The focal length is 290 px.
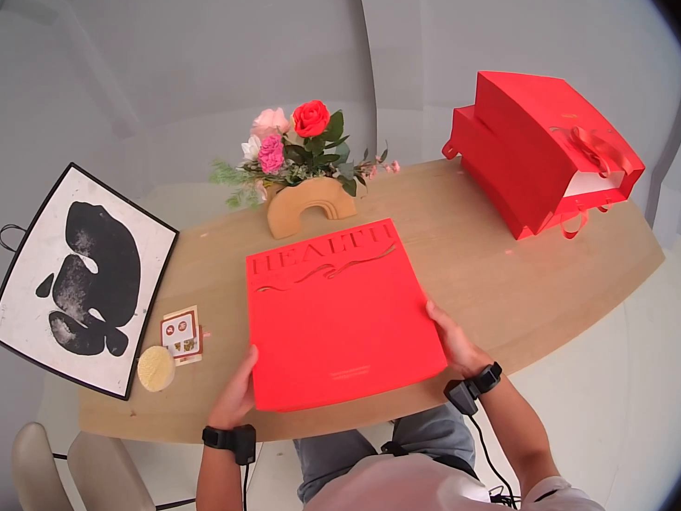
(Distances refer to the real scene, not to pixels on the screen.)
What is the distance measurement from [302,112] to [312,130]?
3.0 centimetres

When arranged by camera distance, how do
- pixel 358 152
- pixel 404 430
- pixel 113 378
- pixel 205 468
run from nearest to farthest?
1. pixel 205 468
2. pixel 113 378
3. pixel 404 430
4. pixel 358 152

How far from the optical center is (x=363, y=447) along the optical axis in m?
0.581

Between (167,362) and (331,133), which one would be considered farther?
(167,362)

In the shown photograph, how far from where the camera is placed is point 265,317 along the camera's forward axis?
45.5cm

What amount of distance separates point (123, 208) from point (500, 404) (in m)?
0.925

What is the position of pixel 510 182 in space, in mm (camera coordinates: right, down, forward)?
(361, -150, 507)

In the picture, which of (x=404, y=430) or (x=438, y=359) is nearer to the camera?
(x=438, y=359)

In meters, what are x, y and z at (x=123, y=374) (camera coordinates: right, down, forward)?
(-0.494, 0.281, 0.479)

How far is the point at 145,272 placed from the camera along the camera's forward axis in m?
0.603

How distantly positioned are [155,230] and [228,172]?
324 mm

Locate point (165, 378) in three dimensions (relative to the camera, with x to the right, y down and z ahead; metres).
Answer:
(-0.382, 0.278, 0.505)

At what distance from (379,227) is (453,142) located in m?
0.346

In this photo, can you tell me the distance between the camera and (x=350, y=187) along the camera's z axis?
57.3 centimetres

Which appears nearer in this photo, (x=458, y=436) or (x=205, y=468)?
(x=205, y=468)

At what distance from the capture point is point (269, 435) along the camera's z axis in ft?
1.368

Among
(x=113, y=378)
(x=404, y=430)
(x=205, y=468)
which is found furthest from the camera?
(x=404, y=430)

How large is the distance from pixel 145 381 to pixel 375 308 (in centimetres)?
53.6

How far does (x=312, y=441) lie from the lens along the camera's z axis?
22.41 inches

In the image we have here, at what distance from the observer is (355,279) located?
47.4 cm

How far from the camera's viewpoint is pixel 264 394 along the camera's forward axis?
0.381 metres

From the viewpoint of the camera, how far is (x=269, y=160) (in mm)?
469

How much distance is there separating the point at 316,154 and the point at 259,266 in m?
0.234
